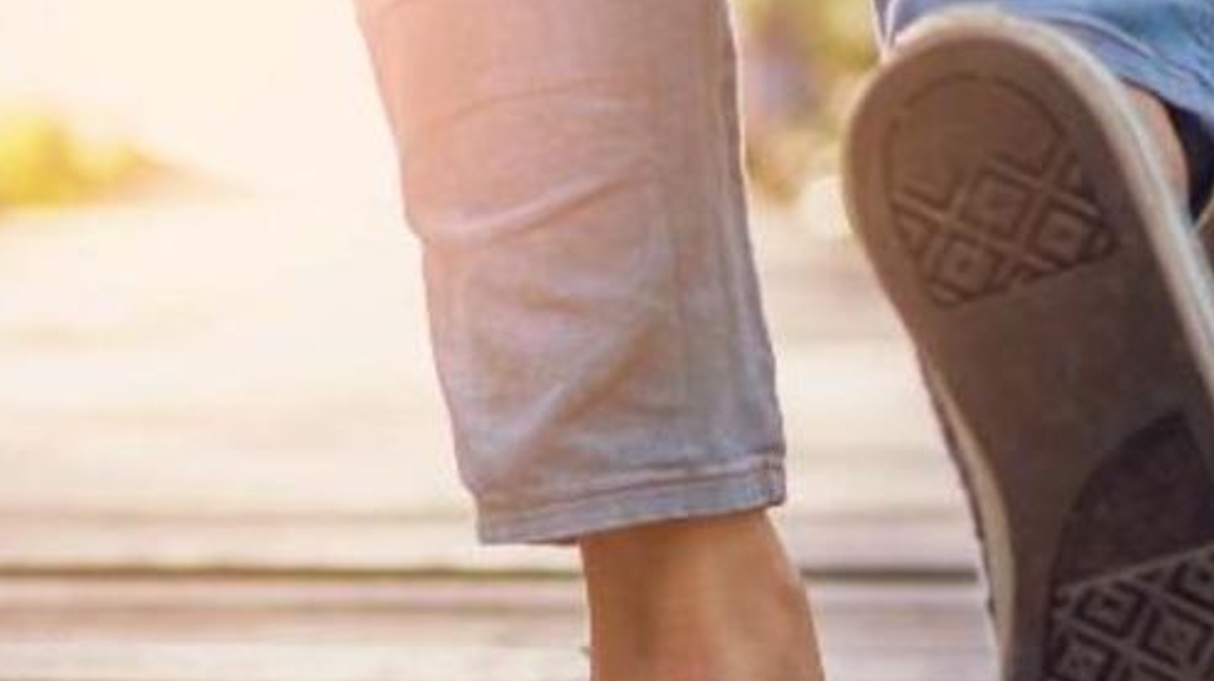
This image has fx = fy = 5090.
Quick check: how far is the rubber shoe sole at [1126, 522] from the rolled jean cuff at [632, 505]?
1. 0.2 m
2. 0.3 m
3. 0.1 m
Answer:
1. 0.2 m
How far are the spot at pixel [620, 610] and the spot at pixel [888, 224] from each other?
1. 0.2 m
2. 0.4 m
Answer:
1. 0.2 m
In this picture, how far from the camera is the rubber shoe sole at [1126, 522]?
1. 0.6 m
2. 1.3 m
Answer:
2. 1.3 m
